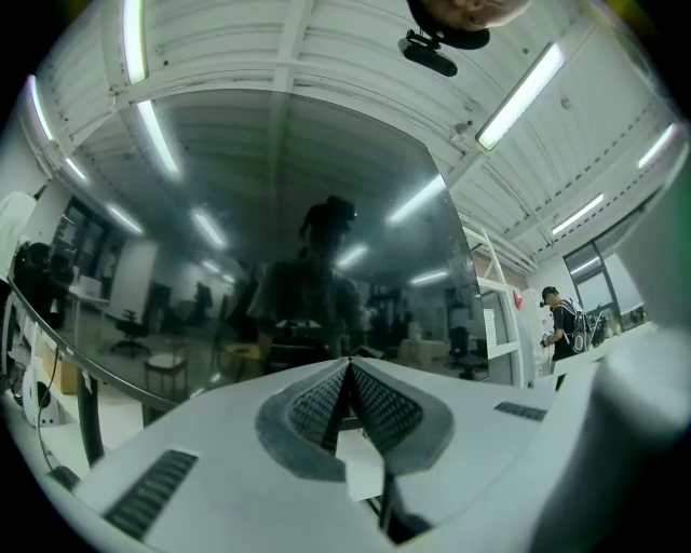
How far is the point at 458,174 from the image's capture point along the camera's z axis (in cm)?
140.2

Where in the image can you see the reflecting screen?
[303, 238]

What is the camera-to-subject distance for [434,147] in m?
1.303

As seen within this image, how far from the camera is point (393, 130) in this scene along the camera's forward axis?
1.217 feet

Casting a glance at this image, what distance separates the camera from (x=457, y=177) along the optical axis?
1420 millimetres
